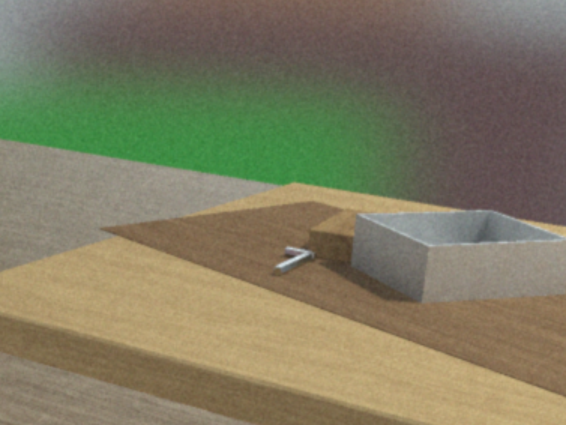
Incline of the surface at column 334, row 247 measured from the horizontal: 90°
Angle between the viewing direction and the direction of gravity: 78°
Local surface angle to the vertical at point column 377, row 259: 0°
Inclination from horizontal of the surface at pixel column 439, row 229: 90°
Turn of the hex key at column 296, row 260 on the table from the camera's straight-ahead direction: 24°
